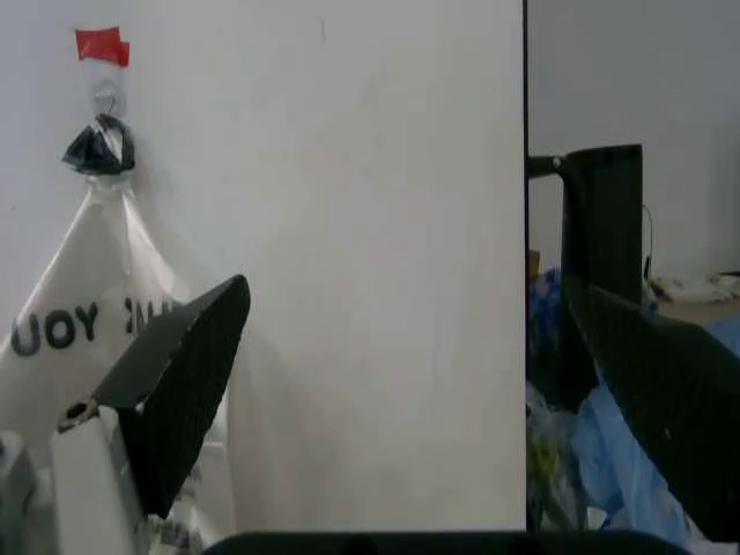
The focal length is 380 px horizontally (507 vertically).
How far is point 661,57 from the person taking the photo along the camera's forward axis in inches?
82.30

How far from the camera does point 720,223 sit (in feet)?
7.29

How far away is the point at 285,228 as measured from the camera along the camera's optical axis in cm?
46.8

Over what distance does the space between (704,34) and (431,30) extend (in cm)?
256.3

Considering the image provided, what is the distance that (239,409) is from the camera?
0.48 m

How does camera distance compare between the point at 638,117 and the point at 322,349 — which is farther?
the point at 638,117

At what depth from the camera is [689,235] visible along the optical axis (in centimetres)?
221.7

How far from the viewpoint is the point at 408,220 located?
476 millimetres

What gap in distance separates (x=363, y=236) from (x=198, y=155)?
214 millimetres

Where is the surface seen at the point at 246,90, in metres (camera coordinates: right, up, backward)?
(-0.143, 0.168, -0.453)

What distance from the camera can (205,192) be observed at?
0.46 meters

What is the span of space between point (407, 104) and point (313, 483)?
38.6cm

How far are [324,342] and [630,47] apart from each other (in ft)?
7.97

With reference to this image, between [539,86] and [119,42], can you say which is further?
[539,86]

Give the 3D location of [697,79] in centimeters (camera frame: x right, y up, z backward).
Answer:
(188.4, 83.8, -211.5)

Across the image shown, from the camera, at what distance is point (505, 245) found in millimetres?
487

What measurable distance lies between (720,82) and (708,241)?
67.5cm

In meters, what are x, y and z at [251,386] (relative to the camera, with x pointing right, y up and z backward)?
(-0.146, -0.105, -0.481)

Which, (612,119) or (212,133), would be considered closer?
(212,133)

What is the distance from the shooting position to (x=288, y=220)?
0.47 metres

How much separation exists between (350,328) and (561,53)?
2.13m
